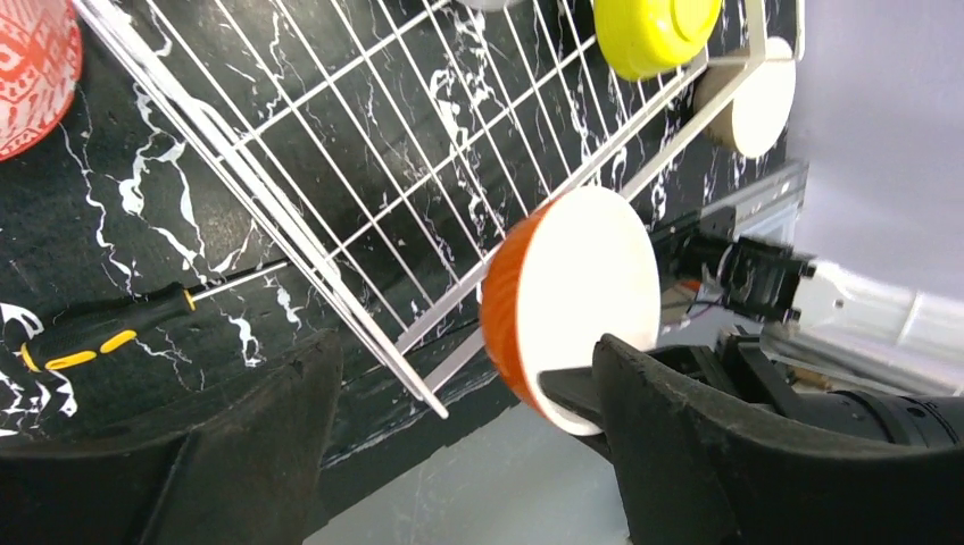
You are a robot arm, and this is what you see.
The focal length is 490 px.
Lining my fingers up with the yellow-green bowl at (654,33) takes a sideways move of 134 mm right.
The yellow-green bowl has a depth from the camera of 356 mm.
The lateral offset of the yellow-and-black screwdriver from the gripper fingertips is 211 mm left.
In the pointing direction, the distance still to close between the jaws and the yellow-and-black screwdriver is 67 mm.
